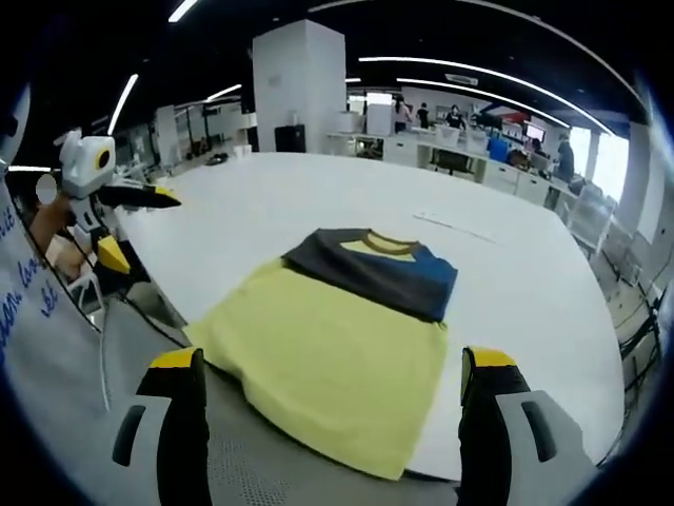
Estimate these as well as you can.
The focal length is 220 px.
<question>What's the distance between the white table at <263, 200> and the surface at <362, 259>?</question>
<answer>Approximately 0.463 m.</answer>
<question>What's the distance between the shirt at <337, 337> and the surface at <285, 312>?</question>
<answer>Approximately 0.094 m.</answer>
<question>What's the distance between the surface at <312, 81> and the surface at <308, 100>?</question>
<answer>Approximately 0.304 m.</answer>
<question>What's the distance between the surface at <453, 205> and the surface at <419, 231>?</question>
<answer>Approximately 0.270 m.</answer>
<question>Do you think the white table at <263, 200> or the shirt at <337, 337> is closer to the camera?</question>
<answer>The shirt.</answer>
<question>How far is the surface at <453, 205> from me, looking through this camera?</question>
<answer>Approximately 0.689 m.</answer>
